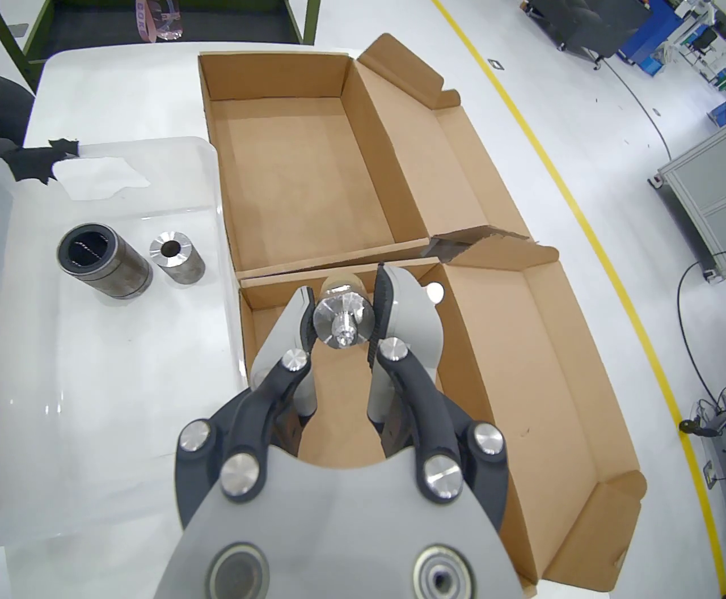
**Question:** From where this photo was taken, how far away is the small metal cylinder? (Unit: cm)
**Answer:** Somewhere near 25.7 centimetres.

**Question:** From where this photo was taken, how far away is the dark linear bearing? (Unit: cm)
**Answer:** Somewhere near 22.3 centimetres.

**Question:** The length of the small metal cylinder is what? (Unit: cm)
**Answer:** Looks like 5.8 centimetres.

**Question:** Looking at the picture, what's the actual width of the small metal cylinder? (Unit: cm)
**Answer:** My estimate is 3.7 centimetres.

